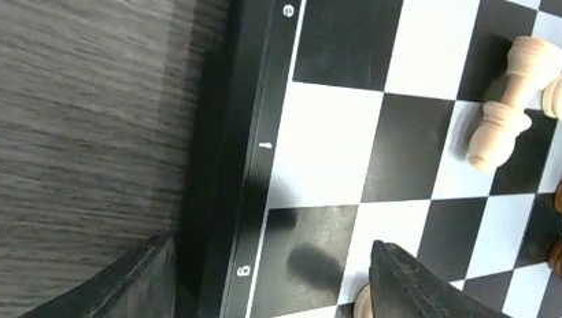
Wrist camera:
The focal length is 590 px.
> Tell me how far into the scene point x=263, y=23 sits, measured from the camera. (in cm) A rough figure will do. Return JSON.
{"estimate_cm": 13}
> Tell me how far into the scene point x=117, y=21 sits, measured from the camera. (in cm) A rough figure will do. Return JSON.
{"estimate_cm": 13}
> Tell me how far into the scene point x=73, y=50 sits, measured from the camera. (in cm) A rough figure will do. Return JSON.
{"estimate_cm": 12}
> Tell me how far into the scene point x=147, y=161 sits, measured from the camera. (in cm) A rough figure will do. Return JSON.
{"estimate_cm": 14}
